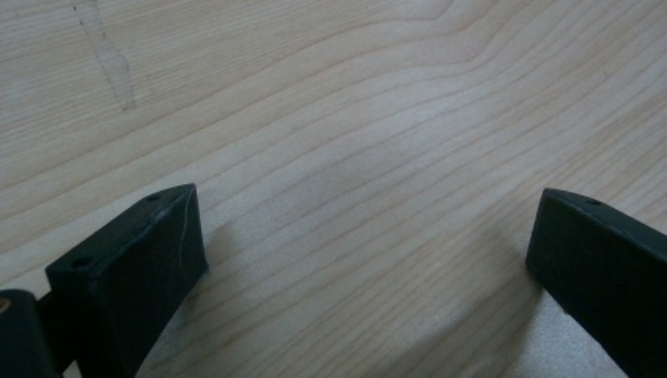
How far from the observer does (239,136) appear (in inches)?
4.57

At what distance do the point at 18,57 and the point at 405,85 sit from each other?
147 millimetres

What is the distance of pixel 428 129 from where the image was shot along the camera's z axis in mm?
117

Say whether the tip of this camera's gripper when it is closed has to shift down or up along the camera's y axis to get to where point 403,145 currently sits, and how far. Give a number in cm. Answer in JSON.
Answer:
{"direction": "up", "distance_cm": 2.2}

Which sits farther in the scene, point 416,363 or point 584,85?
point 584,85

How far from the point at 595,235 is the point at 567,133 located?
0.063 meters

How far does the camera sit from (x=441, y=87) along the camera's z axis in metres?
0.125

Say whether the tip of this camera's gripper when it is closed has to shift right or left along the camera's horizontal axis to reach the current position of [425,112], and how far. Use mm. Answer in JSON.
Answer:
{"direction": "right", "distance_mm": 23}

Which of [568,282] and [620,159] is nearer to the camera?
[568,282]

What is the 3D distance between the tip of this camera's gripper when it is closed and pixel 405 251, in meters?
0.020

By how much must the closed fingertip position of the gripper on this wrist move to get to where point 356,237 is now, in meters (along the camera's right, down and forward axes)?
(-0.003, 0.007, -0.011)

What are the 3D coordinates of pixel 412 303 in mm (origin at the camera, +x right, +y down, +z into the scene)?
(22, 32, 95)

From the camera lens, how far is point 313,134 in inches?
4.59

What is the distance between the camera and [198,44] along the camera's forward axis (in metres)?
0.133

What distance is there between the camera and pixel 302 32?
0.135 meters

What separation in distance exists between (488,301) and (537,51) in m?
0.099

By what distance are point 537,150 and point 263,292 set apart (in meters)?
0.099

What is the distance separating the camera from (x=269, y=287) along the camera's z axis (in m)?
0.097

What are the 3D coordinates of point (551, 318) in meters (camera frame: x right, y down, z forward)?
(0.060, 0.036, 0.094)

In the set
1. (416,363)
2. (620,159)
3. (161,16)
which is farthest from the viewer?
(161,16)

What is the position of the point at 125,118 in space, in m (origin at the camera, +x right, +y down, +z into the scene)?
(-0.073, -0.025, 0.119)

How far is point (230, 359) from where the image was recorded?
9.0cm

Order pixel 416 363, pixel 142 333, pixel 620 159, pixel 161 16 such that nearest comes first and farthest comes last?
pixel 142 333
pixel 416 363
pixel 620 159
pixel 161 16

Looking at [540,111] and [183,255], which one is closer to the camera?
[183,255]

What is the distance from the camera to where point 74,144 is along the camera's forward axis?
0.377 ft

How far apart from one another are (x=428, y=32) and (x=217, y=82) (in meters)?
0.084

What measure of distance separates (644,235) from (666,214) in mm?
62
